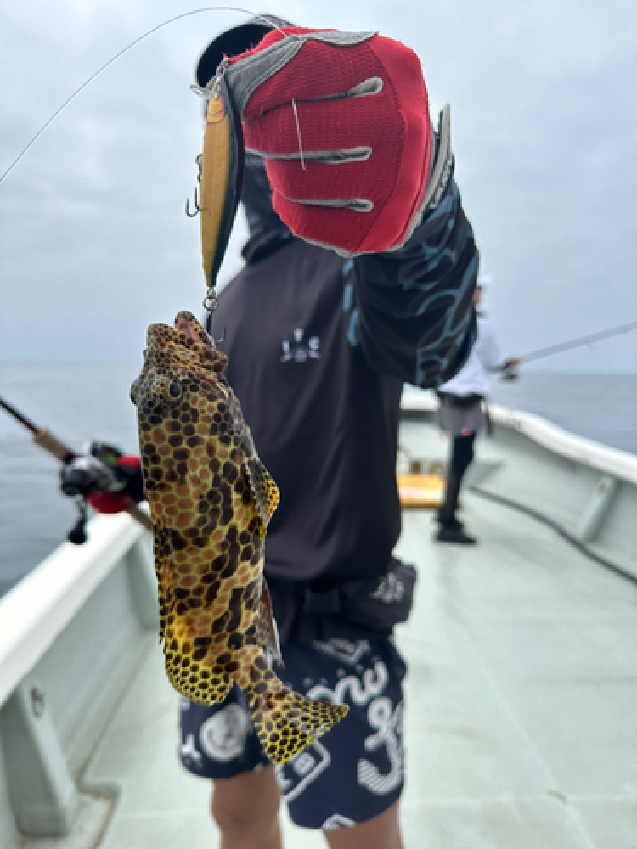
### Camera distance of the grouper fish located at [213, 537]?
32.0 cm

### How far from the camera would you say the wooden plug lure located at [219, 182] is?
26.0 cm

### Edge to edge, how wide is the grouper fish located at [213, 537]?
5.9 cm

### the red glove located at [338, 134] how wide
12.7 cm

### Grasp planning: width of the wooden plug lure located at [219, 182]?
1.7 cm

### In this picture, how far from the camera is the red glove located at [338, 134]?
32.3 cm

